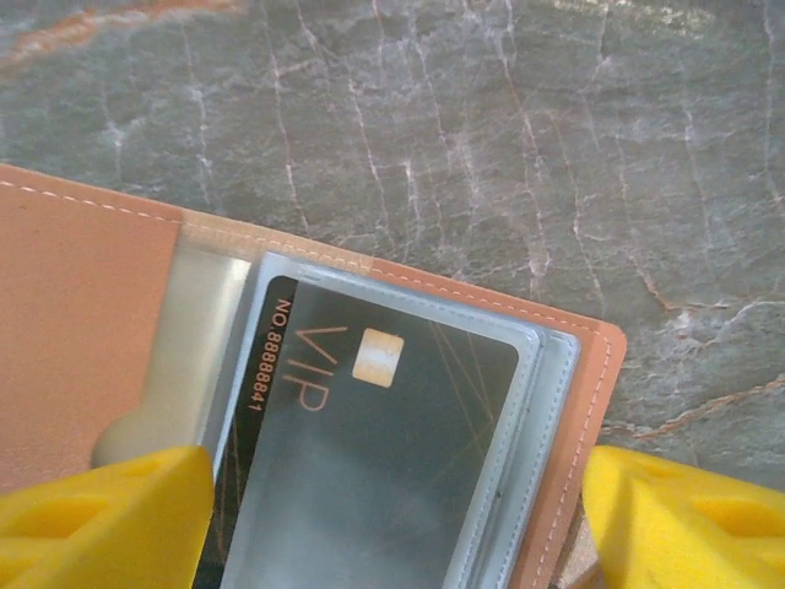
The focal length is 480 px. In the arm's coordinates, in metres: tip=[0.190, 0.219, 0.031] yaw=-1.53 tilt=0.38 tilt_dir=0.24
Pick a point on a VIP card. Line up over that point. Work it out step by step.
VIP card: at (393, 417)
Spot straight below the gripper: (402, 452)
Gap right in the image ≈ -0.002 m
Gap up in the image ≈ 0.008 m
Image right, in the arm's axes = (cos(yaw), sin(yaw)) = (cos(-1.53), sin(-1.53)) = (0.041, -0.999)
Image up, in the arm's axes = (-sin(yaw), cos(yaw)) = (0.999, 0.041)
Move = gap right × image right + gap up × image up = -0.002 × (0.041, -0.999) + 0.008 × (0.999, 0.041) = (0.008, 0.002) m
Target = tip + move = (0.190, 0.219) + (0.008, 0.002) = (0.198, 0.221) m
Length of the move = √(0.008² + 0.002²) = 0.008 m
Lined up to begin with (within 0.02 m)? 0.008 < 0.02, so yes
